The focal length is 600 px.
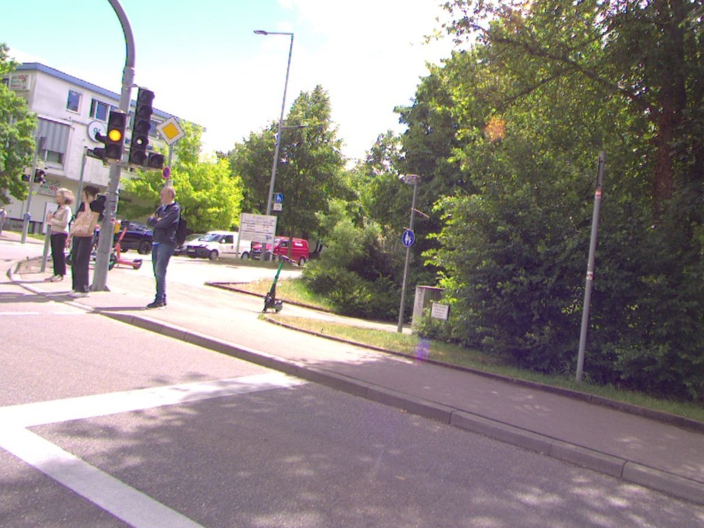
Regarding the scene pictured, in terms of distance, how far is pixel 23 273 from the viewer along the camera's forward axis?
42.9ft

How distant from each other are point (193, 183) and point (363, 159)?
55.9 feet

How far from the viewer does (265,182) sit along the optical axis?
1123 inches

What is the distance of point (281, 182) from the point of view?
2842 centimetres

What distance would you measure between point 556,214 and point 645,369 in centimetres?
253

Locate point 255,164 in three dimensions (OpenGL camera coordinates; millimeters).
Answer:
(-4274, 4355, -28098)

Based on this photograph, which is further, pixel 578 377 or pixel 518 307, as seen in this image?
pixel 518 307

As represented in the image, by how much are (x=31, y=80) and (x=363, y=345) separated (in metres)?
41.3

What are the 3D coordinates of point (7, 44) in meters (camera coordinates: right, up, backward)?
(-18.89, 11.74, -36.12)

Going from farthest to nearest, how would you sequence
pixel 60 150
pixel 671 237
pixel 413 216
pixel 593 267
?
pixel 60 150 > pixel 413 216 > pixel 671 237 > pixel 593 267

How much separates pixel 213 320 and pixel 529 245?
5081 mm

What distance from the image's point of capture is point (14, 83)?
4285 cm

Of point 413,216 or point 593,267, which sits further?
point 413,216

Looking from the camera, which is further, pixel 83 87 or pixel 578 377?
pixel 83 87

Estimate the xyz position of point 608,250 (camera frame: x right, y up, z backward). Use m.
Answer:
(3.82, 0.19, -8.55)

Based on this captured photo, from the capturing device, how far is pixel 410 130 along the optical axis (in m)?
27.5

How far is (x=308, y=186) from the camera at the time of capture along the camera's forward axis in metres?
27.6

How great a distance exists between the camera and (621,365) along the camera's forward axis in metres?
8.03

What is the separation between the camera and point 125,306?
1028cm

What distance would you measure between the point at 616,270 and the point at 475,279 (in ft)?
6.68

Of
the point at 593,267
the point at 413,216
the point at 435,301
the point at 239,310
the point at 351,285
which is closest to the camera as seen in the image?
the point at 593,267

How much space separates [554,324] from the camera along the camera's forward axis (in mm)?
8751

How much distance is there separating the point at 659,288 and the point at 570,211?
230cm
